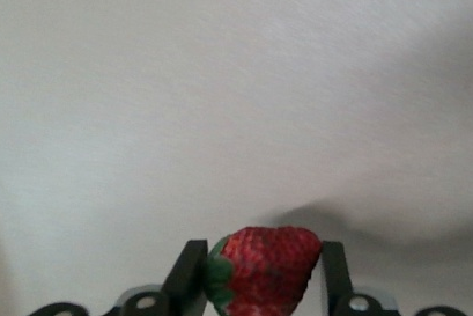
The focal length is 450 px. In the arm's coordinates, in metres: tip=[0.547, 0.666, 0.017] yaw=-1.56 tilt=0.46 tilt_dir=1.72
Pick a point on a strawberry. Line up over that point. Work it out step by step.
Strawberry: pixel (258, 266)
Going straight down, the gripper lands at: (266, 266)
Offset right in the image: about 0.010 m
Offset up in the image: about 0.015 m
Image right, in the arm's axes = (cos(yaw), sin(yaw)) = (cos(-1.56), sin(-1.56)) = (0.011, -1.000)
Image up, in the arm's axes = (-sin(yaw), cos(yaw)) = (1.000, 0.011)
Move = offset right * image right + offset up * image up = 0.010 * (0.011, -1.000) + 0.015 * (1.000, 0.011) = (0.015, -0.010) m
Target = tip + move = (0.547, 0.666) + (0.015, -0.010) = (0.562, 0.656) m
Length of the move = sqrt(0.015^2 + (-0.010)^2) = 0.018 m
Lined up before the move (within 0.02 m)? 0.018 < 0.02, so yes
